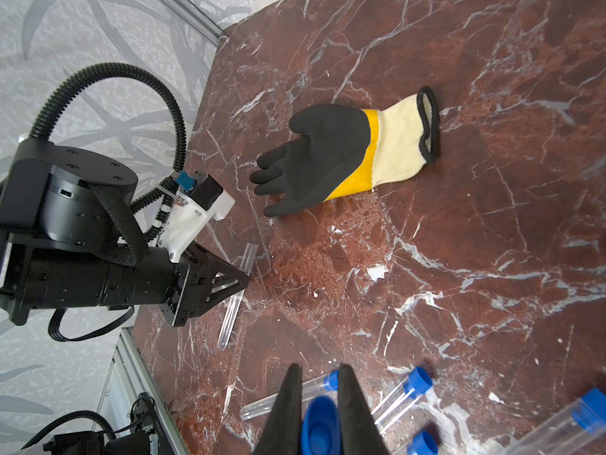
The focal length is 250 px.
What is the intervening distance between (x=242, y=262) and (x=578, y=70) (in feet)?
1.264

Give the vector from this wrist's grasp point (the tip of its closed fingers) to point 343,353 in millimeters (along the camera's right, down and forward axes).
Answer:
(34, 65, 155)

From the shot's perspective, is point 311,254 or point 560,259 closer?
point 560,259

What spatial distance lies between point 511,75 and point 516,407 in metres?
0.230

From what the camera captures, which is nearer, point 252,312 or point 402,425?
point 402,425

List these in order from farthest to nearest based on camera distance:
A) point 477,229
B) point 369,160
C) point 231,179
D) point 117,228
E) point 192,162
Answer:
1. point 192,162
2. point 231,179
3. point 369,160
4. point 117,228
5. point 477,229

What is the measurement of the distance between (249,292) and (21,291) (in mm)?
214

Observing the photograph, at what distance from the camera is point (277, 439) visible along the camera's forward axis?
0.062 m

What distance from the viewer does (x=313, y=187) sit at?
285 mm

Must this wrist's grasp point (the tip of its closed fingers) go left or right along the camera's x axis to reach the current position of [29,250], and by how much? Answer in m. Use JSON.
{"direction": "left", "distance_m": 0.202}

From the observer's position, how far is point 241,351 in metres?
0.351

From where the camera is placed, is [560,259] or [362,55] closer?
[560,259]

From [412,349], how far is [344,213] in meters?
0.138

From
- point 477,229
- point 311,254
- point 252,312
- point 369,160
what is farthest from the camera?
point 252,312

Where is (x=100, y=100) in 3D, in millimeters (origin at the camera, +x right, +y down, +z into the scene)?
(-411, -242, 548)

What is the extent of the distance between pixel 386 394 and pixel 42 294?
0.284 m

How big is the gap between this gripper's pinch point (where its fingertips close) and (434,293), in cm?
15.1

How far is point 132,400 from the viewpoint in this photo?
0.536 meters

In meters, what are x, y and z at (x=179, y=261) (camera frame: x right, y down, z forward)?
(-0.127, 0.033, 0.273)

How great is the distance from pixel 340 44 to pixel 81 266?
364 mm

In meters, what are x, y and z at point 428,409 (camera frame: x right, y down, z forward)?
(0.098, 0.132, 0.193)

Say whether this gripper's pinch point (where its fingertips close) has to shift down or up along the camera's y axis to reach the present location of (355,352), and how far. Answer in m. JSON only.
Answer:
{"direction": "down", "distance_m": 0.061}

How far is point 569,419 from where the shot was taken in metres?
0.143

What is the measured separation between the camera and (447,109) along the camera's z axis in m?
0.227

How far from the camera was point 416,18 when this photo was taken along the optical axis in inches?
10.51

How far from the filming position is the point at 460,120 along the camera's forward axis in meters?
0.217

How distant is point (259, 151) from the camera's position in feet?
1.356
